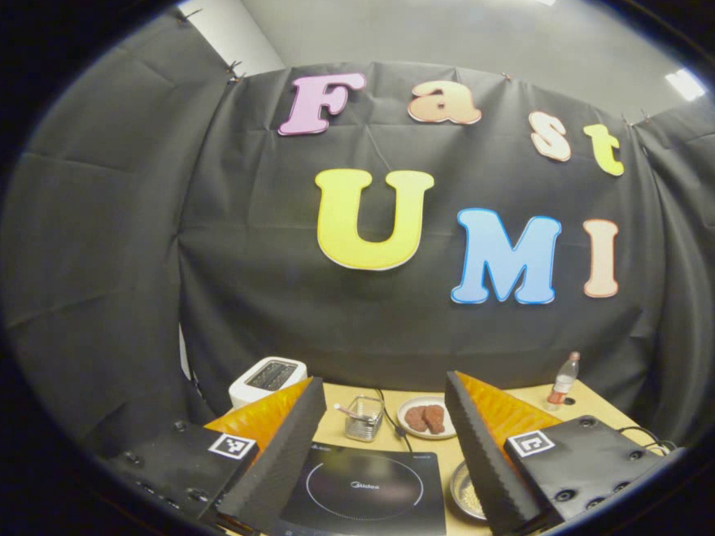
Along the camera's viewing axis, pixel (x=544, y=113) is 659 mm out.
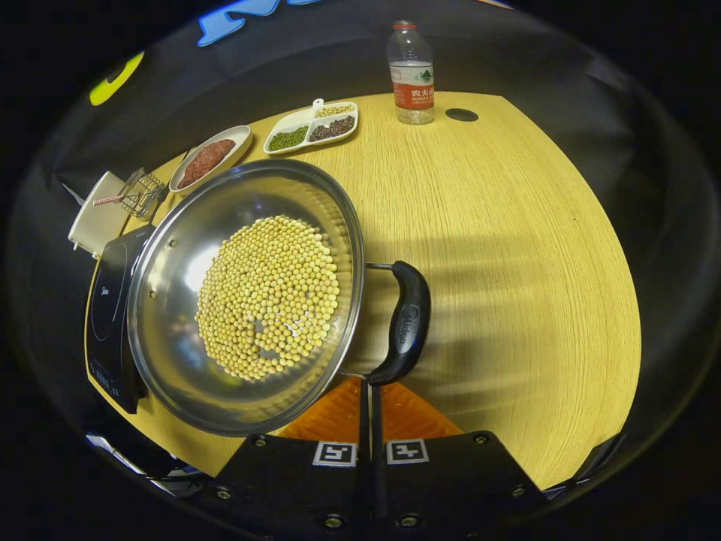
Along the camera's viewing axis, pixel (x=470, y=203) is 229 mm out.
